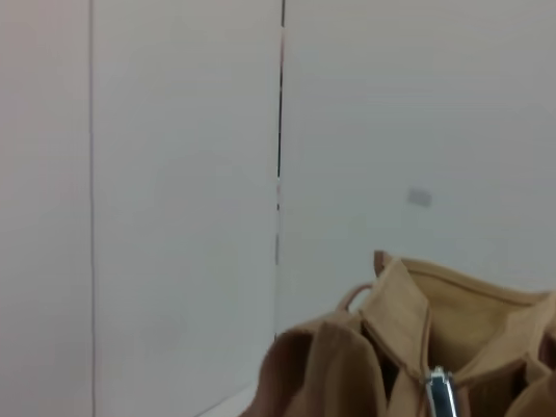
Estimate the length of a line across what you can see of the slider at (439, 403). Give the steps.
Real size ≈ 1.0 cm
Edge pixels: (429, 406), (455, 401)
Size in the image = √((455 − 429)² + (406 − 401)²) = 26 px
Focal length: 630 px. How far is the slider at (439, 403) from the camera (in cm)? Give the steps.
Distance = focal length × real size ÷ size in the image = 630 × 1.0 ÷ 26 = 24.2 cm
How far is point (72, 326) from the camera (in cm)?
58.2
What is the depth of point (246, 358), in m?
0.914
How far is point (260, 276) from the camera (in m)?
0.932
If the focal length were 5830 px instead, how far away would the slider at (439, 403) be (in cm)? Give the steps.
Distance = focal length × real size ÷ size in the image = 5830 × 1.0 ÷ 26 = 224.2 cm
